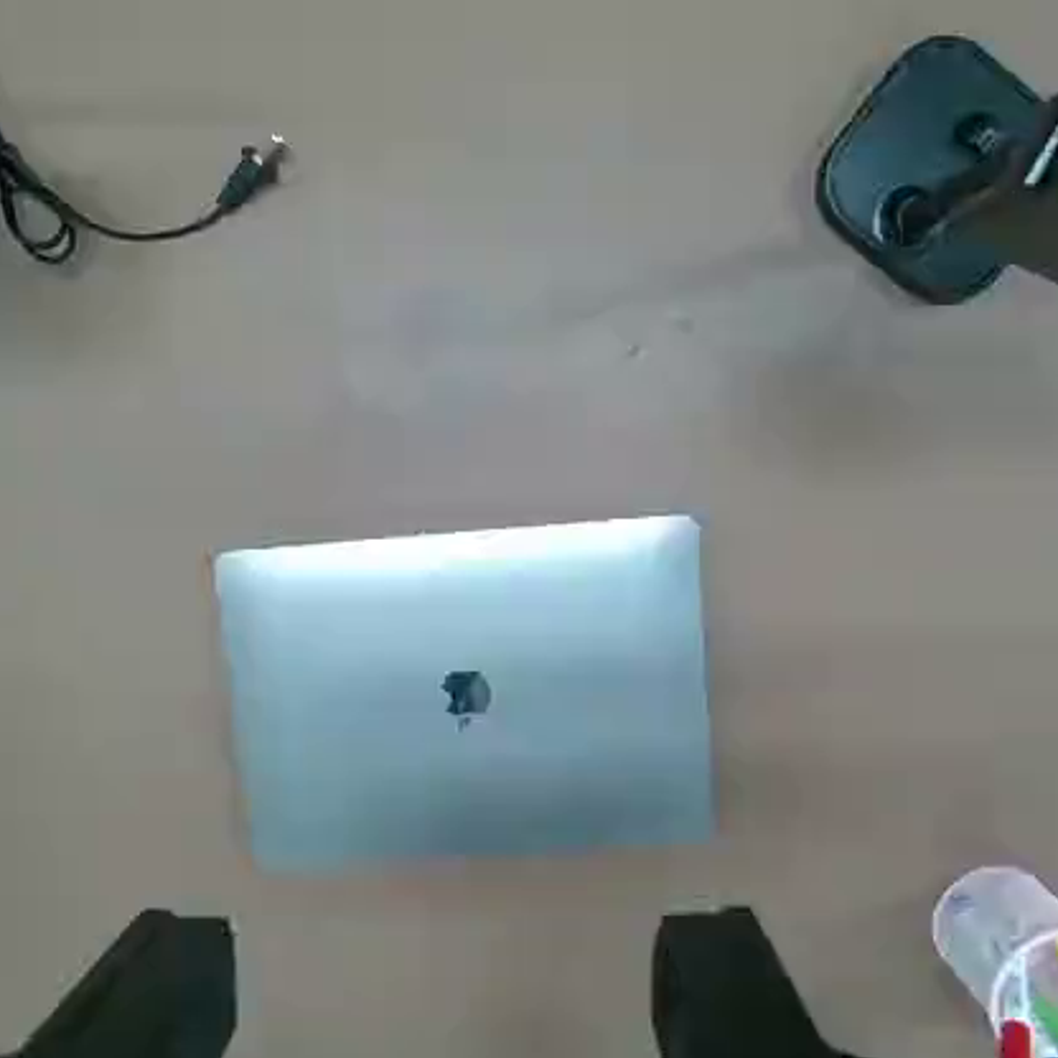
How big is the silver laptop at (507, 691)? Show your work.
Actual span ~ 30.2 cm
Endpoints: (236, 714), (705, 676)
Apparent span = sqrt((705 - 236)**2 + (714 - 676)**2) = 471 px
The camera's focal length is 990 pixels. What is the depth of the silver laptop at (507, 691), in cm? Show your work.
Distance from the camera = focal length * actual span / apparent span = 990 * 30.2 / 471 = 63.5 cm
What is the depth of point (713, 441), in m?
0.612
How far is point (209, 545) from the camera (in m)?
0.626
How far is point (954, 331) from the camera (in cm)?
59.9
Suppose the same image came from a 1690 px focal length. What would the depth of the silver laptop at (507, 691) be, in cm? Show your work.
Distance from the camera = focal length * actual span / apparent span = 1690 * 30.2 / 471 = 108.4 cm
